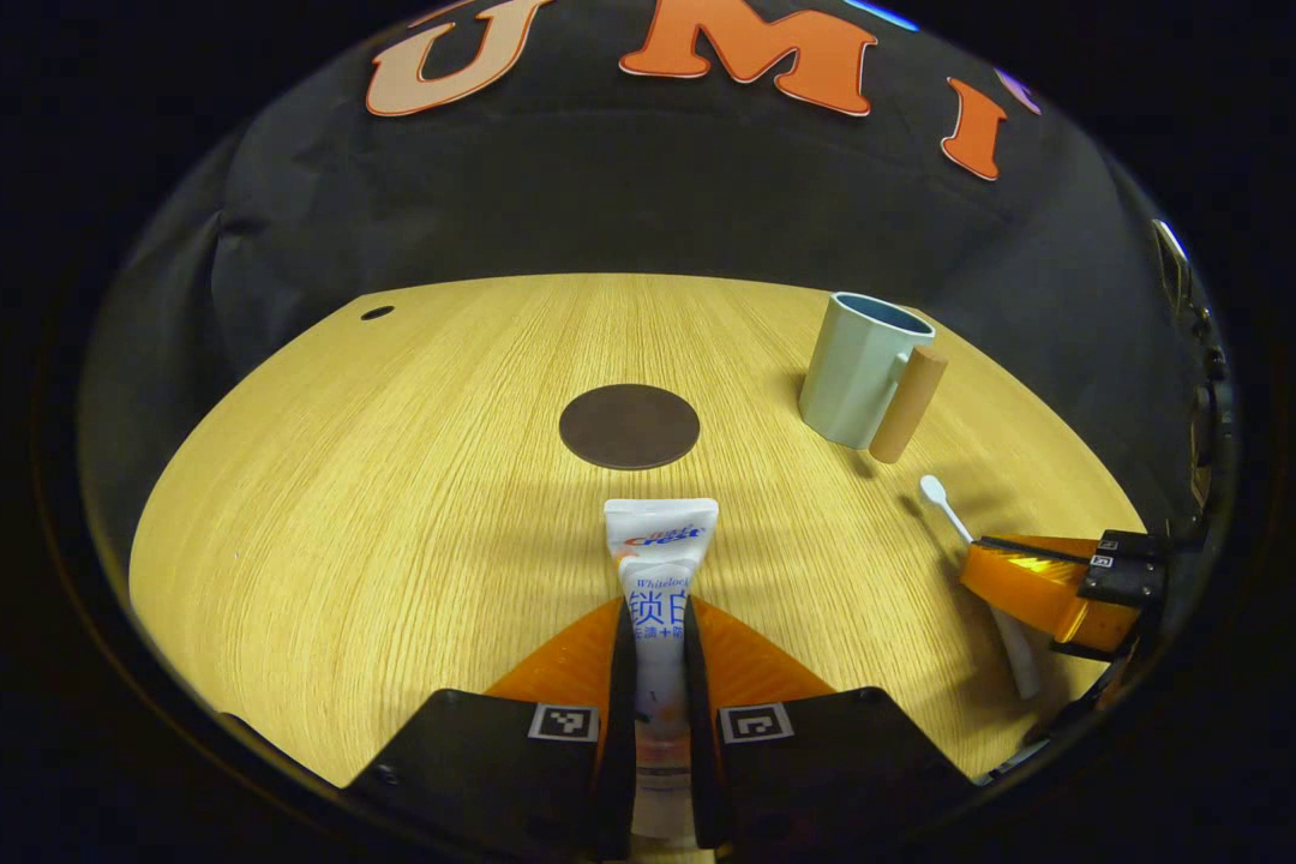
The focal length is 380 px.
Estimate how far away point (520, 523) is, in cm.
19.1
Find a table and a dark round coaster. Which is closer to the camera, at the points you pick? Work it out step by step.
Table: pixel (367, 480), depth ≈ 20.1 cm
Dark round coaster: pixel (629, 426), depth ≈ 26.0 cm
Compare the depths: 20.1 < 26.0
Closer: table
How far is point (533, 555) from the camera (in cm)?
17.6
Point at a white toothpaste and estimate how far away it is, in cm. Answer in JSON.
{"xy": [660, 564], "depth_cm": 13.9}
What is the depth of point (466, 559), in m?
0.168
